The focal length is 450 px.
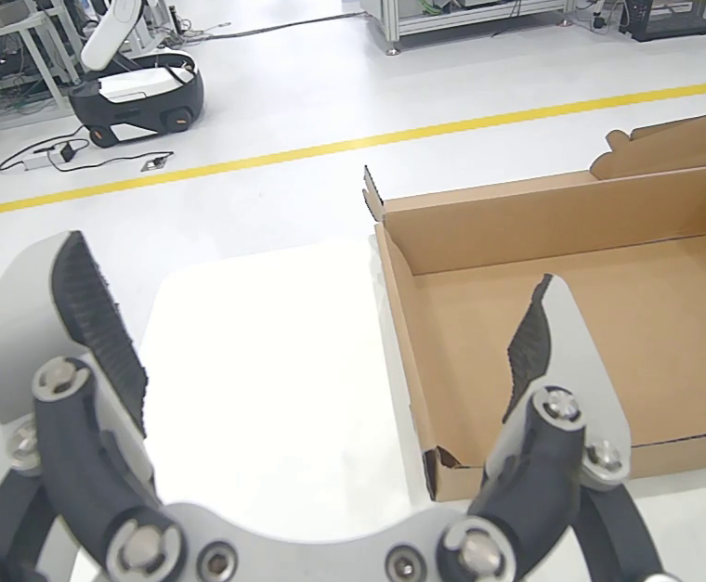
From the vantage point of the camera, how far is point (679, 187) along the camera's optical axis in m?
0.40

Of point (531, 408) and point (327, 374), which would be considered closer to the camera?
point (531, 408)

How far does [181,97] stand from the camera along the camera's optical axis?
2253 mm

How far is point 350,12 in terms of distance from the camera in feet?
11.54

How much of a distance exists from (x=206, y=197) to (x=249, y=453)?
1.71m

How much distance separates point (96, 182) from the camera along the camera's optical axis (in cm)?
208.7

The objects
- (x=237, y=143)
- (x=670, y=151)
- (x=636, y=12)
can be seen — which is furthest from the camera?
(x=636, y=12)

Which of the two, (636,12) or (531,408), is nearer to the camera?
(531,408)

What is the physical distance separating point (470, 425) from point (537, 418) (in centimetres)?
24.9

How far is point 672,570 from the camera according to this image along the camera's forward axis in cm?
25.0

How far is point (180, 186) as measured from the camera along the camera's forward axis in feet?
6.36

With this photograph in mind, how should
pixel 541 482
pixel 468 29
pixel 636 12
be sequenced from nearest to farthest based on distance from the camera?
pixel 541 482 < pixel 636 12 < pixel 468 29

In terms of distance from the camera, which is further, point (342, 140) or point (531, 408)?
point (342, 140)

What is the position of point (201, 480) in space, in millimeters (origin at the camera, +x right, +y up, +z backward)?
(-108, -136, -317)

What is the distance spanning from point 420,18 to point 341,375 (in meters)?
3.02

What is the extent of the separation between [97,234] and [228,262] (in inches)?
63.33

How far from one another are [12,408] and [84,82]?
2875 mm

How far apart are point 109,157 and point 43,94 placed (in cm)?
168.1

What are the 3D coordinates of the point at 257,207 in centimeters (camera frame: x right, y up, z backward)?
(-38.5, 33.9, -176.5)

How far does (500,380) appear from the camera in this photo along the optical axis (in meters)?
0.34

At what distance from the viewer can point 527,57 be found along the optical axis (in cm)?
248.6

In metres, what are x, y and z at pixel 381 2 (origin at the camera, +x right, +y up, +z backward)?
(0.192, 1.861, -2.727)

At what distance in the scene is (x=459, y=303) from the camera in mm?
403
